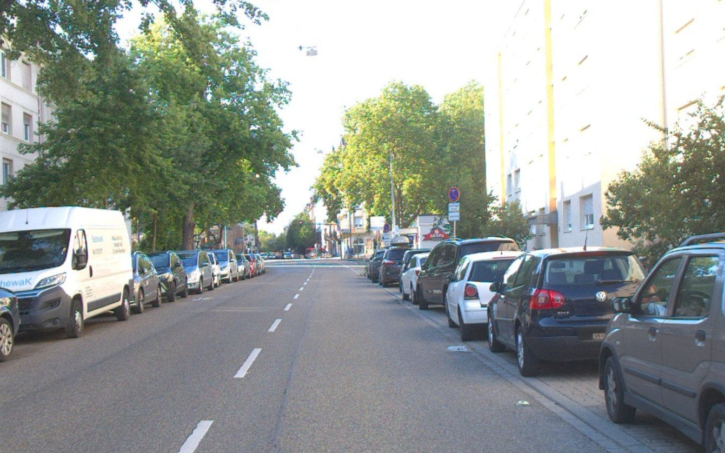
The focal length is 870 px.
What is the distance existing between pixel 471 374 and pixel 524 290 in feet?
3.87

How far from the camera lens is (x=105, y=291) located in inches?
716

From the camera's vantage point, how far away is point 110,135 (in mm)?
35307

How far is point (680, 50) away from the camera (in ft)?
108

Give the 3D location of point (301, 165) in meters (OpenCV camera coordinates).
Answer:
(-4.22, -4.00, 60.40)

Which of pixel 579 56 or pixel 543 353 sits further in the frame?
pixel 579 56

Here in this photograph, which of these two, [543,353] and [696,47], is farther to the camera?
[696,47]

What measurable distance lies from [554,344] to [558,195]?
3339 centimetres

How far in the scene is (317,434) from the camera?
23.3ft

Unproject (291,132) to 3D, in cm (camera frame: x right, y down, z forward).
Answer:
(-500, -630, 6173)

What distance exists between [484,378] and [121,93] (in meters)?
29.0

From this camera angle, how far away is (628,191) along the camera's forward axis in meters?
28.9

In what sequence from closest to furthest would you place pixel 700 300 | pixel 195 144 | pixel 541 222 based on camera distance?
1. pixel 700 300
2. pixel 541 222
3. pixel 195 144

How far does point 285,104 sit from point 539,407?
5711 cm

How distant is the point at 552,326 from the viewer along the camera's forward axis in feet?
33.5

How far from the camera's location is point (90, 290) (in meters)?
17.0

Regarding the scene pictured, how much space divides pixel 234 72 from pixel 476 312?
164 ft

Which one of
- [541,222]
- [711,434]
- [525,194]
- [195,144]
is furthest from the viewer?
[525,194]

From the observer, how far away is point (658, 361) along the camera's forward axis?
6.63 metres

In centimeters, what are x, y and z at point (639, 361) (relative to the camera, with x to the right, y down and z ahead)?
(225, 105, 712)

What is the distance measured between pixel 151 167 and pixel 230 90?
23.9 meters

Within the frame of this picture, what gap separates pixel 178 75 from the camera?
5563 centimetres

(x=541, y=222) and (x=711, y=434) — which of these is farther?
(x=541, y=222)
